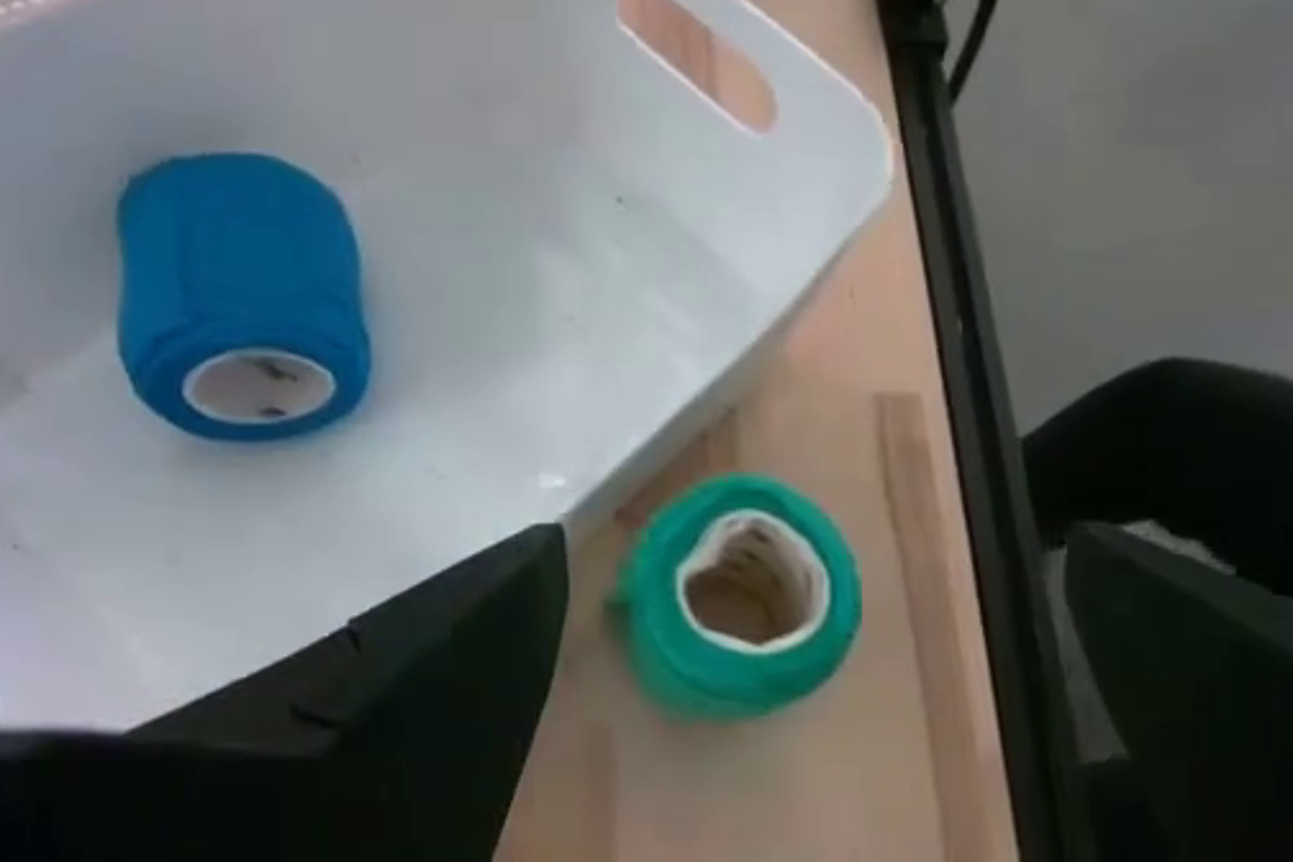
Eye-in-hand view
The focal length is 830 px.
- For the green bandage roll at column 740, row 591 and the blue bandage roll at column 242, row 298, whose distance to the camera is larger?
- the green bandage roll
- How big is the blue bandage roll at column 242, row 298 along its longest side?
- 6.9 cm
